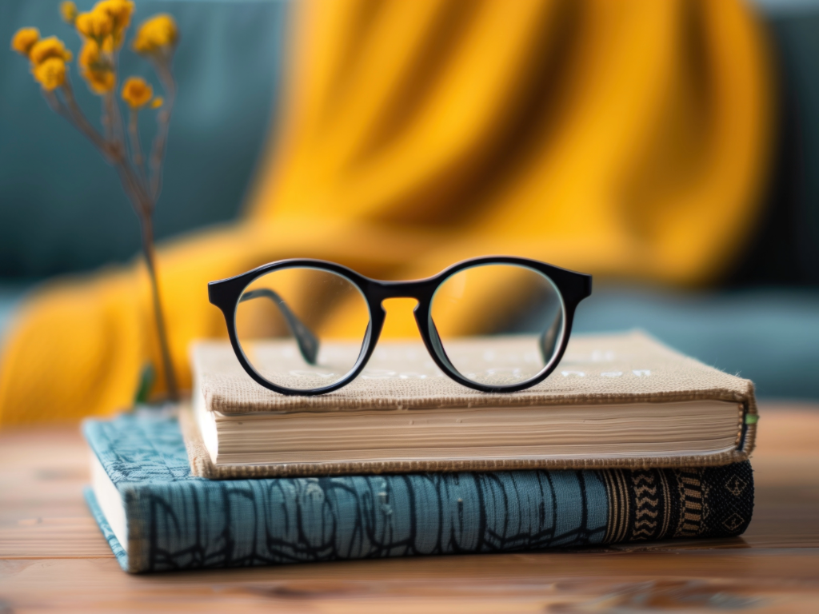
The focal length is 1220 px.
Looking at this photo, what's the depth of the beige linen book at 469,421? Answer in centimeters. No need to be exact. 41
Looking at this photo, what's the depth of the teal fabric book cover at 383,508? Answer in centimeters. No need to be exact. 40
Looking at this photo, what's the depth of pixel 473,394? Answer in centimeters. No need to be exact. 41
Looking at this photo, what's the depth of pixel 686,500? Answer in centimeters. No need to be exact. 42
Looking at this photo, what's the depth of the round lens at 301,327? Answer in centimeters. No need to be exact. 48
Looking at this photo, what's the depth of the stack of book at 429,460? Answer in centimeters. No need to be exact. 41
